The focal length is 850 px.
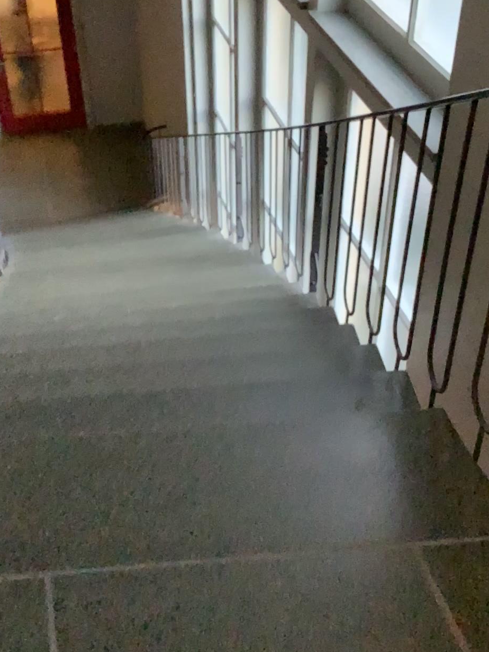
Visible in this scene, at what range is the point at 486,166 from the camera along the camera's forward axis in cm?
251

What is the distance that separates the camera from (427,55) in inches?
134

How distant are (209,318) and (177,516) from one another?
5.61 feet

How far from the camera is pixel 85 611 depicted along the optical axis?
167cm

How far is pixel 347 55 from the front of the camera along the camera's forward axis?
3.85m

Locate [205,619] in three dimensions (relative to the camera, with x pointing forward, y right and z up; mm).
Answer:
(1653, -74, -551)

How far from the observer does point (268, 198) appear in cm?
479

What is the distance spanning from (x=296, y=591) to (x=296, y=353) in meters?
1.19

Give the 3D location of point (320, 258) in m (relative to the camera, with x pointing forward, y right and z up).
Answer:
(3.67, 0.33, 0.29)

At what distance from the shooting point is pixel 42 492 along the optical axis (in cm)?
189

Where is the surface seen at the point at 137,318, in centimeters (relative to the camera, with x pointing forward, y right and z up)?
(356, -44, 3)

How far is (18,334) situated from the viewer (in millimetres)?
3383

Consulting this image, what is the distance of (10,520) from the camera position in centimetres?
183

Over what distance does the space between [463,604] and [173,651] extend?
21.9 inches

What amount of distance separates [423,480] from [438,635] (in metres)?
0.37

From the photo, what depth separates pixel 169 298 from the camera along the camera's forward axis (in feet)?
13.1
